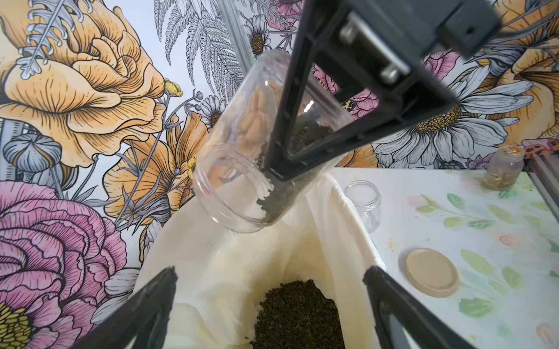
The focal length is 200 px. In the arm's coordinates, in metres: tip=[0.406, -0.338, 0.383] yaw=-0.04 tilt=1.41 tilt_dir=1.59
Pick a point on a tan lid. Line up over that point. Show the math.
Tan lid: pixel (431, 273)
Spot straight below the gripper: below the image
Error right in the image ≈ 0.206 m
Error up in the image ≈ 0.144 m
Image right, in the arm's axes = (cos(yaw), sin(yaw)) = (cos(-0.04), sin(-0.04)) = (0.999, -0.040)
Image up, in the arm's axes = (-sin(yaw), cos(yaw)) = (0.040, 0.999)
Move = error right * image right + error up * image up = 0.206 * (0.999, -0.040) + 0.144 * (0.040, 0.999) = (0.212, 0.136) m
Target = tip + move = (0.406, -0.338) + (0.212, 0.136) = (0.618, -0.202) m
Length of the move = sqrt(0.212^2 + 0.136^2) = 0.252 m
Lined up already (within 0.02 m)? 0.252 >= 0.02, so no
